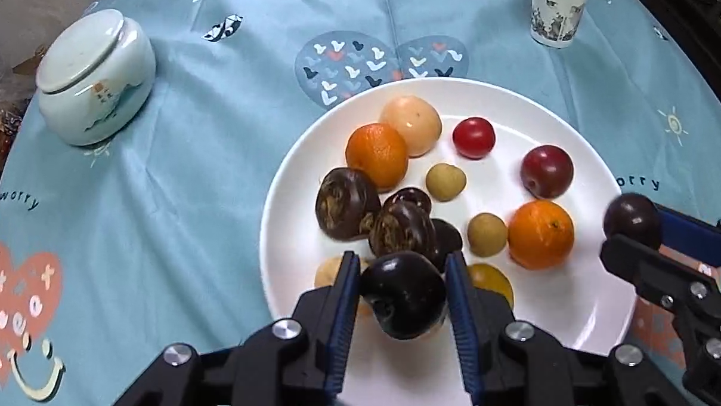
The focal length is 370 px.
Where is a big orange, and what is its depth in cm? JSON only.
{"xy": [538, 229], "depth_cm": 21.1}
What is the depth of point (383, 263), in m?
0.124
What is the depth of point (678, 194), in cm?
27.7
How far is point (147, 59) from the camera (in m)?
0.274
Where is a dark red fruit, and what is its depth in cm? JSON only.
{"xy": [472, 137], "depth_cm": 26.3}
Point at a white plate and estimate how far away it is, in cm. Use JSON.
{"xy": [406, 385], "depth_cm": 18.6}
